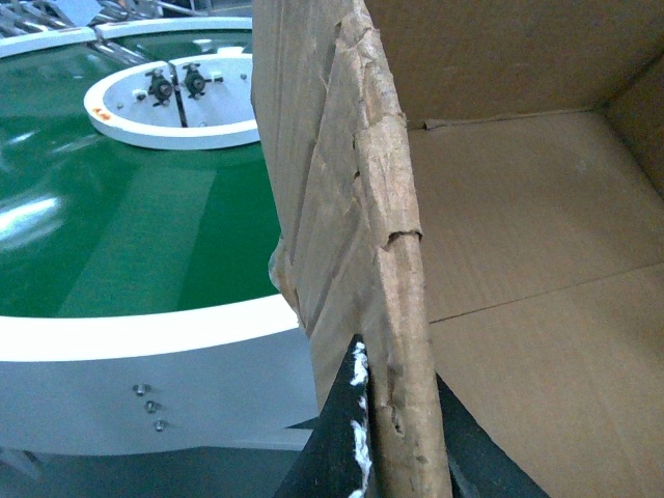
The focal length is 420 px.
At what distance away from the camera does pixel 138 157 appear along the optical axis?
0.861 m

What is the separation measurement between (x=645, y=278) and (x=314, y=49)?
0.998ft

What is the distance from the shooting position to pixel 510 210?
0.311 meters

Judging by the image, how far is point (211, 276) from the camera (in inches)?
23.60

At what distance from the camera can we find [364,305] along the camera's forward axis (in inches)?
3.37

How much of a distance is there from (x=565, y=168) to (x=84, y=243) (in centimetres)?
66.3

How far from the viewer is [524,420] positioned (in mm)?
240

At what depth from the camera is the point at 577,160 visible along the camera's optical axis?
1.122 ft

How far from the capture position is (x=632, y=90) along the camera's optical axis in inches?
13.54

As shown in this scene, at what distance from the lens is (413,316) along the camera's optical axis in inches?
2.63

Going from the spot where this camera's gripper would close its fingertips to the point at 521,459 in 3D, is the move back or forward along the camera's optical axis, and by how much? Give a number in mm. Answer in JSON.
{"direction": "forward", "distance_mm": 129}

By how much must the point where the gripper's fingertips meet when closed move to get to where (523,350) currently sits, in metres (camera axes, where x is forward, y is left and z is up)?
(0.161, -0.106, -0.035)

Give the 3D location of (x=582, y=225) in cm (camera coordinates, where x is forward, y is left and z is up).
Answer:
(31.5, -18.3, 2.5)

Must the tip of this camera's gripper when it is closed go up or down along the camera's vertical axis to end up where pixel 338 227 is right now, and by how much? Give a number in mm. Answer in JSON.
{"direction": "up", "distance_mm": 31}

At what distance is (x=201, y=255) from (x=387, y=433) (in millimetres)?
603

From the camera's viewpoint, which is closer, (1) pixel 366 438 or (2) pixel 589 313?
(1) pixel 366 438

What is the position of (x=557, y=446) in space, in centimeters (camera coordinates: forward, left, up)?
(23.6, -12.3, -10.7)

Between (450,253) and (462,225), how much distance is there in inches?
1.00

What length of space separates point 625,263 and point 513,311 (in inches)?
4.15

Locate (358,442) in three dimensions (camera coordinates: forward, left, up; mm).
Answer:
(65, -3, -29)

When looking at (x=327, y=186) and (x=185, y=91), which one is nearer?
(x=327, y=186)

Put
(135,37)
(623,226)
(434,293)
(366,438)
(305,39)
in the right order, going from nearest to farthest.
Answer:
1. (366,438)
2. (305,39)
3. (434,293)
4. (623,226)
5. (135,37)

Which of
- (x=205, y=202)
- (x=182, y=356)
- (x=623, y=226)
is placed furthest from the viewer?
(x=205, y=202)

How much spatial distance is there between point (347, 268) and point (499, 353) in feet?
0.628

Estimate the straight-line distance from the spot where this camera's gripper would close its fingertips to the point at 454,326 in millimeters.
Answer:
175

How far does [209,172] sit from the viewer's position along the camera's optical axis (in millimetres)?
821
